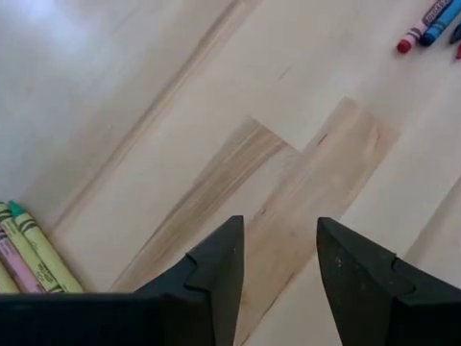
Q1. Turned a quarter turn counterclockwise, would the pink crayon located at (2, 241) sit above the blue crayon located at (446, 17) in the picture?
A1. no

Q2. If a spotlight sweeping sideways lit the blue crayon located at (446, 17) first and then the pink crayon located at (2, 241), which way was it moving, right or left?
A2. left

